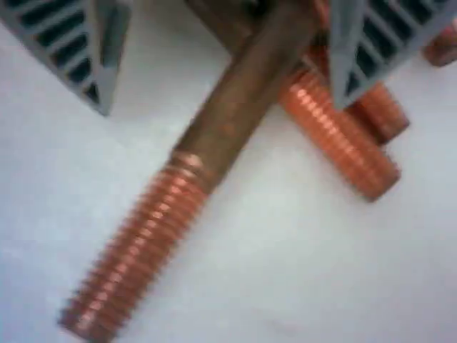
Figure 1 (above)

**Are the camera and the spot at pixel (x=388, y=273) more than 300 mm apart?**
no

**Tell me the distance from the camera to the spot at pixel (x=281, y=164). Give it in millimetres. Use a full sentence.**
Seen from the camera, the spot at pixel (x=281, y=164) lies at a depth of 138 mm.

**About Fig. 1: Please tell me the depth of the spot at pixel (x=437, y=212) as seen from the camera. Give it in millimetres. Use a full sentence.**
The spot at pixel (x=437, y=212) has a depth from the camera of 130 mm.

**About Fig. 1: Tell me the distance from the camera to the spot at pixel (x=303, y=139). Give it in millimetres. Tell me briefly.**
The depth of the spot at pixel (x=303, y=139) is 131 mm.

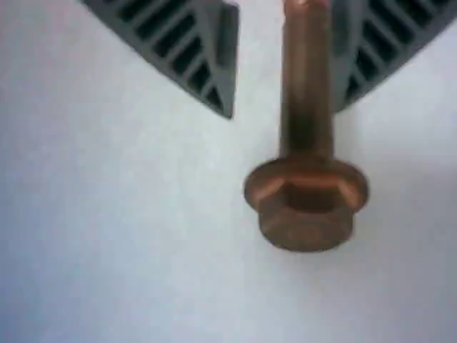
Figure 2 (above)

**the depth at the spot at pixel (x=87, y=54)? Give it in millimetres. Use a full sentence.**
The distance between the lens and the spot at pixel (x=87, y=54) is 117 mm.

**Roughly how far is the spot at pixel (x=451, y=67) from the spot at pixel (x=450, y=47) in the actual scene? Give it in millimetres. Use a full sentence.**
The distance separating the spot at pixel (x=451, y=67) and the spot at pixel (x=450, y=47) is roughly 7 mm.

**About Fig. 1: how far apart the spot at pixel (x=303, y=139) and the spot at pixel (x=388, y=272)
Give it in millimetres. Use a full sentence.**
The spot at pixel (x=303, y=139) and the spot at pixel (x=388, y=272) sit about 72 mm from each other.

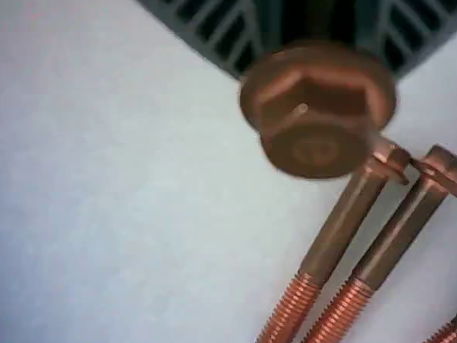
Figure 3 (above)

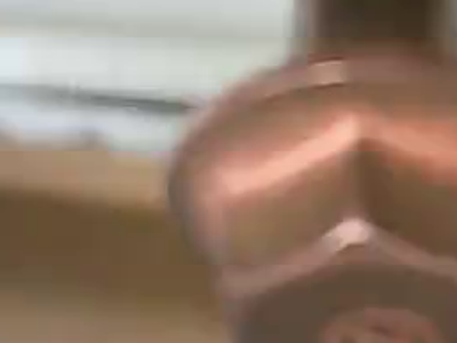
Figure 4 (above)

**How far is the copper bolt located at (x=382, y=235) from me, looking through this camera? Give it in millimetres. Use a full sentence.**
By my estimate, the copper bolt located at (x=382, y=235) is 66 mm from the camera.

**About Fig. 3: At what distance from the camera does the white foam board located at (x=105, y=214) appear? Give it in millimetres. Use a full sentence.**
The depth at the white foam board located at (x=105, y=214) is 237 mm.

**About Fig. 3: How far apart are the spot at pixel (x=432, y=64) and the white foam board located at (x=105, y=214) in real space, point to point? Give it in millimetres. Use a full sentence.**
The segment joining the spot at pixel (x=432, y=64) and the white foam board located at (x=105, y=214) has a length of 236 mm.

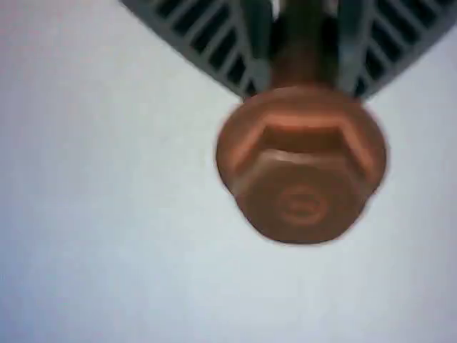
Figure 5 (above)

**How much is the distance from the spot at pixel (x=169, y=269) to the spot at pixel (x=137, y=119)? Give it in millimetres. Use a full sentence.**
As the crow flies, the spot at pixel (x=169, y=269) to the spot at pixel (x=137, y=119) is 143 mm.

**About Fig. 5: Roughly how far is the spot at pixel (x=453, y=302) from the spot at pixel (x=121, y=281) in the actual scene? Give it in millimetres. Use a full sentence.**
The vector from the spot at pixel (x=453, y=302) to the spot at pixel (x=121, y=281) has a length of 298 mm.

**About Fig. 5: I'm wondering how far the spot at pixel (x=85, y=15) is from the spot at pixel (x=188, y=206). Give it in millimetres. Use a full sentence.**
As the crow flies, the spot at pixel (x=188, y=206) to the spot at pixel (x=85, y=15) is 206 mm.

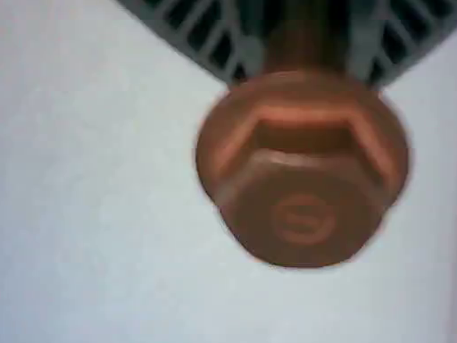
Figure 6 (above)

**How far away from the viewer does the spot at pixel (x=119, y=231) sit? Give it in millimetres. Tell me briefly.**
The spot at pixel (x=119, y=231) sits 275 mm from the camera.

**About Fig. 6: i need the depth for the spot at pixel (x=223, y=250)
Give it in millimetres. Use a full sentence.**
Measured from the camera, the spot at pixel (x=223, y=250) is 277 mm away.

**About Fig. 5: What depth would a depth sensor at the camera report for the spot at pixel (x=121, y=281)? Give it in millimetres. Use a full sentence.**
The depth at the spot at pixel (x=121, y=281) is 303 mm.

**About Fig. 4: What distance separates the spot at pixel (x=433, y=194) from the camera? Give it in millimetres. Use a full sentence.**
The range from the camera to the spot at pixel (x=433, y=194) is 69 mm.

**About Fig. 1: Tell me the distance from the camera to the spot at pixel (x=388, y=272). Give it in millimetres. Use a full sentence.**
The spot at pixel (x=388, y=272) is at a depth of 144 mm.

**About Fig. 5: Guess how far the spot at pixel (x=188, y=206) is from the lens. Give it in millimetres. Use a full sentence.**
Seen from the camera, the spot at pixel (x=188, y=206) lies at a depth of 301 mm.

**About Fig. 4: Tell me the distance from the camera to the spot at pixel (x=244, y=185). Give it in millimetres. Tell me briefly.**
The spot at pixel (x=244, y=185) sits 74 mm from the camera.

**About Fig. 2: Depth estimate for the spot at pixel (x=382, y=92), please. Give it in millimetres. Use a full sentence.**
From the lens, the spot at pixel (x=382, y=92) is about 121 mm away.

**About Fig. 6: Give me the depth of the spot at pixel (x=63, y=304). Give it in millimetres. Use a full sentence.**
The distance between the lens and the spot at pixel (x=63, y=304) is 273 mm.

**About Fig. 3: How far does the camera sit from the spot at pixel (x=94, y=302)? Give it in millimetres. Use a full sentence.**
The camera sees the spot at pixel (x=94, y=302) at a depth of 242 mm.

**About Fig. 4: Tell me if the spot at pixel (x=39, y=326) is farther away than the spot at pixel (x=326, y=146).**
yes

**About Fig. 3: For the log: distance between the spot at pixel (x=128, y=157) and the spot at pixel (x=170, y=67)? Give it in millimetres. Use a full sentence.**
The real-world distance between the spot at pixel (x=128, y=157) and the spot at pixel (x=170, y=67) is approximately 66 mm.

